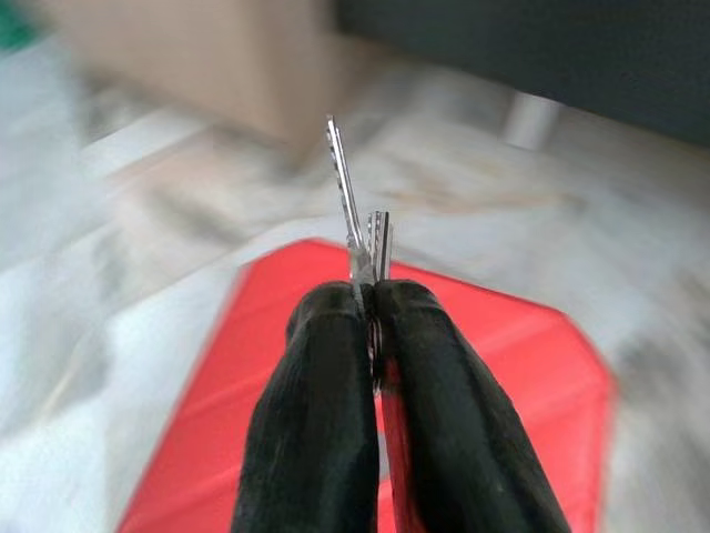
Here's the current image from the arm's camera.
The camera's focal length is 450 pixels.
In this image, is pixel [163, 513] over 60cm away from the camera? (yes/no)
no
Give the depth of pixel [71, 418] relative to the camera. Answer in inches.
approx. 27.5in
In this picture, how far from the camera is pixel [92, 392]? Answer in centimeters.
approx. 71.5cm
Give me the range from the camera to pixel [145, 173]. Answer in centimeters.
approx. 90.2cm
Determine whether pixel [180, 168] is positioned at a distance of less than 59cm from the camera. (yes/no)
no
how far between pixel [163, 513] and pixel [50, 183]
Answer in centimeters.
approx. 89.7cm
